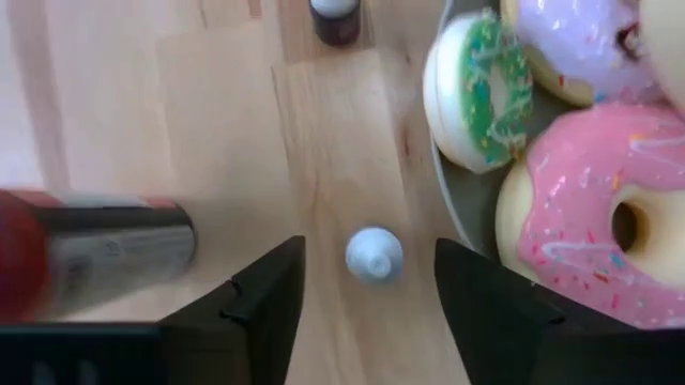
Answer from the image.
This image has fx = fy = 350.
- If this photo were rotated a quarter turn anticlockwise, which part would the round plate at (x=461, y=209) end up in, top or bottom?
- top
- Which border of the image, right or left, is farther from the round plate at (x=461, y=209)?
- left
